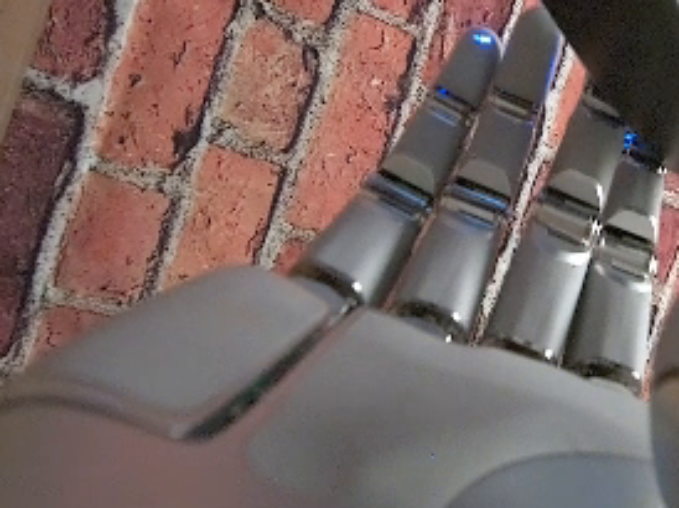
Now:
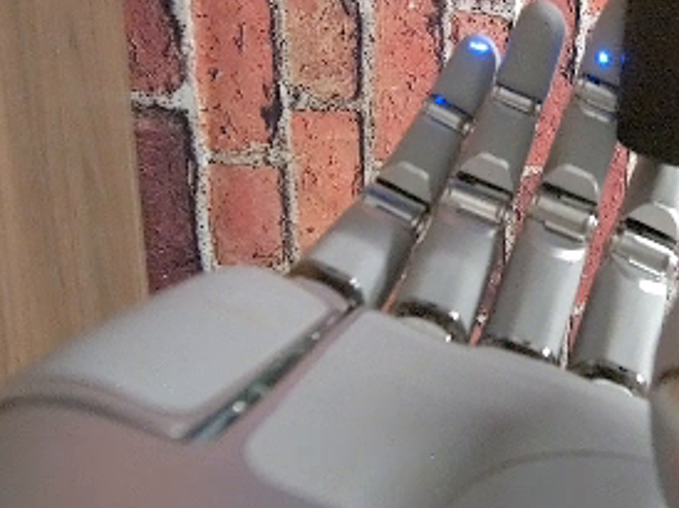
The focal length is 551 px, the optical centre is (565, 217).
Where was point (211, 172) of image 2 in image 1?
[89, 180]
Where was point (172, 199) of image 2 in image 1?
[27, 196]
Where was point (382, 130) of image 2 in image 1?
[303, 192]
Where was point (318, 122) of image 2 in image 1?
[234, 164]
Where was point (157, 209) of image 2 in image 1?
[2, 202]
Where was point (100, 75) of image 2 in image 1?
out of view
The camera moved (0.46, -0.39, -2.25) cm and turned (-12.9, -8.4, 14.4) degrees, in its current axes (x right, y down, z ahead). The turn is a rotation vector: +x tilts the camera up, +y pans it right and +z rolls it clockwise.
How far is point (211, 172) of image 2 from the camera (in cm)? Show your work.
Same point in image 1: (89, 180)
Lens distortion: small
Corrected for the turn = (89, 180) rotated by (12.9, 8.4, -14.4) degrees = (199, 165)
Parallax in x = 199 - 211 = -12 px
Pixels from centre = 199 - 565 = -366 px
Depth = (focal length * move right - pixels from centre * move ahead) / parallax = (551 * 0.46 - (-366) * (-2.25)) / (-12) = (253.46 - 823.5) / (-12) = -570.04 / (-12) = 47.5 cm
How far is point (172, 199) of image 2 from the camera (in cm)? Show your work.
Same point in image 1: (27, 196)
Lens distortion: small
Corrected for the turn = (27, 196) rotated by (12.9, 8.4, -14.4) degrees = (158, 192)
Parallax in x = 158 - 172 = -14 px
Pixels from centre = 158 - 565 = -407 px
Depth = (focal length * move right - pixels from centre * move ahead) / parallax = (551 * 0.46 - (-407) * (-2.25)) / (-14) = (253.46 - 915.75) / (-14) = -662.29 / (-14) = 47.3 cm
